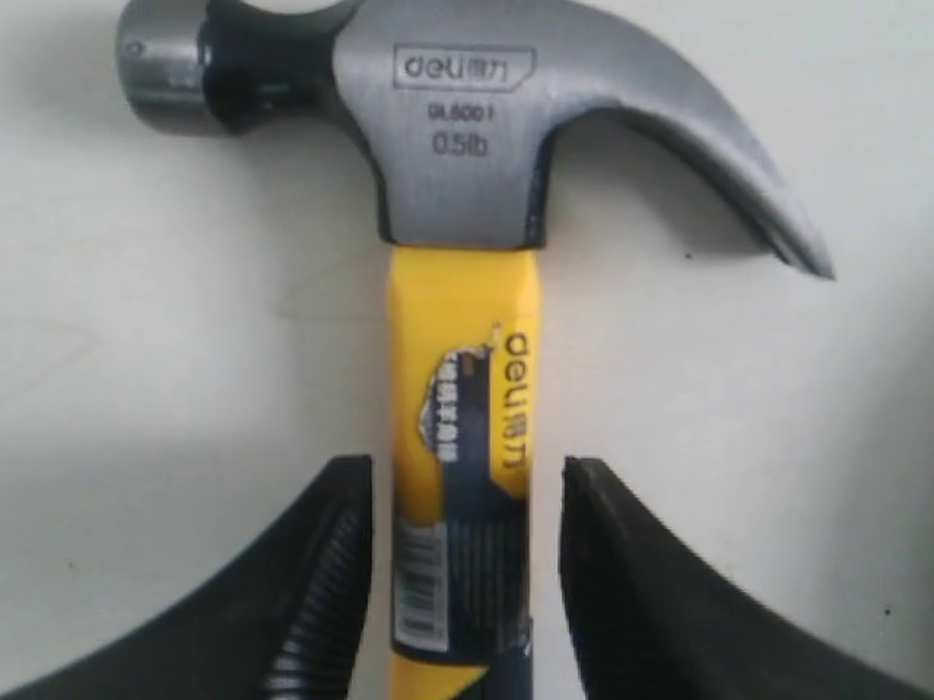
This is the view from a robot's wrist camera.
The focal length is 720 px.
1. Does the extended centerline of the gripper come within 4 cm of the hammer @ (456, 95)?
Nope
